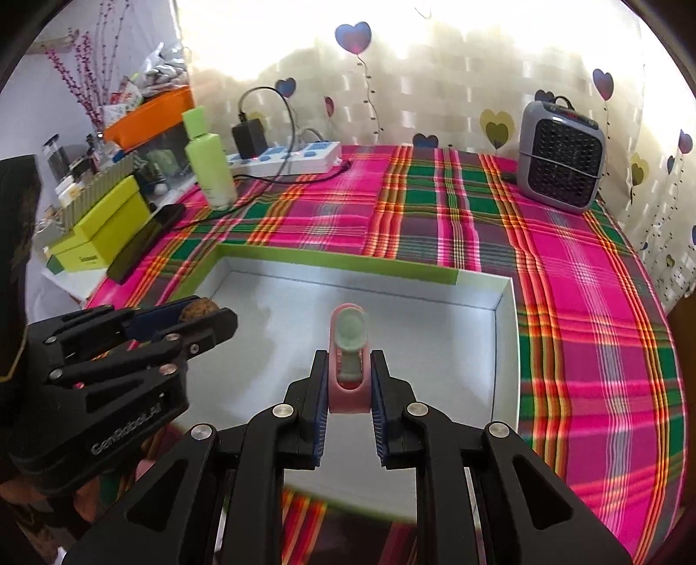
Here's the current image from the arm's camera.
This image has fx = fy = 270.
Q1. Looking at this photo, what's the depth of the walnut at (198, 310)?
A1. ~140mm

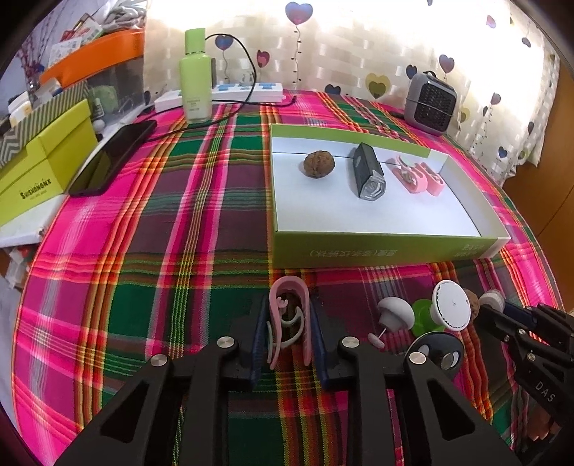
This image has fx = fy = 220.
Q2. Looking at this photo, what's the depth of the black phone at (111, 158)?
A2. ~202mm

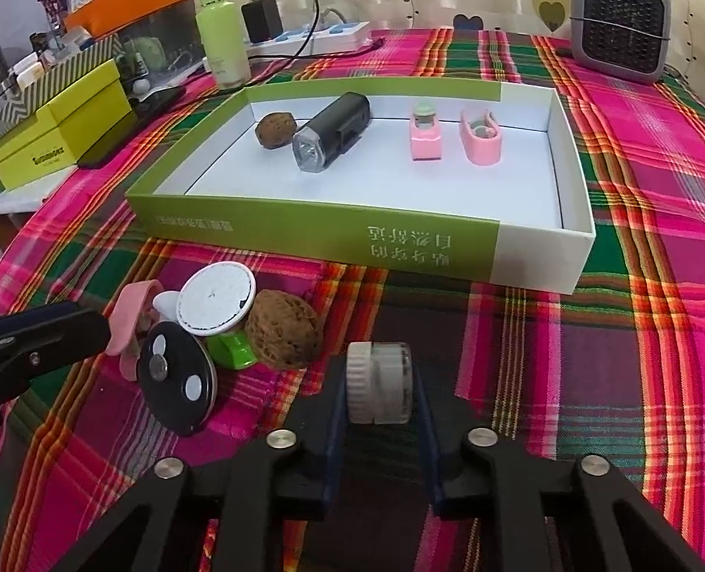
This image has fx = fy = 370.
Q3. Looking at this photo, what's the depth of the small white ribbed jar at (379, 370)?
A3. ~110mm

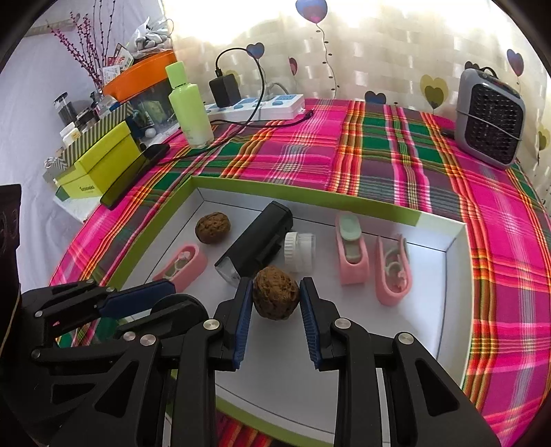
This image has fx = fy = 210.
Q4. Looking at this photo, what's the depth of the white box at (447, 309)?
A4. ~97mm

